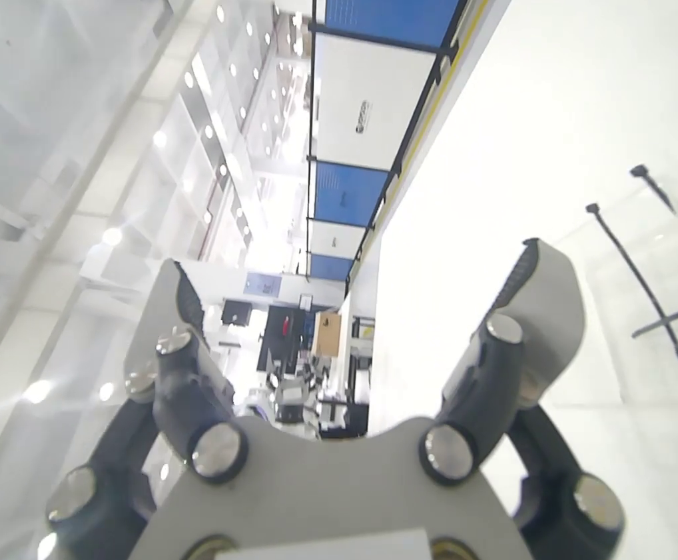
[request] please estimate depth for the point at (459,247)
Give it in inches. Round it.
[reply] 16 in
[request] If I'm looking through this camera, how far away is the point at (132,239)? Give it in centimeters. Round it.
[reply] 599 cm
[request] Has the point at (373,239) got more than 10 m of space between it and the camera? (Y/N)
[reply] N
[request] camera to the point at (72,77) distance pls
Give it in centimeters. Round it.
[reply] 444 cm
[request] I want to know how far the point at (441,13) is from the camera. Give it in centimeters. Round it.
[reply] 184 cm
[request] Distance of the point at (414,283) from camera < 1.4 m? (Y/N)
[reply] Y
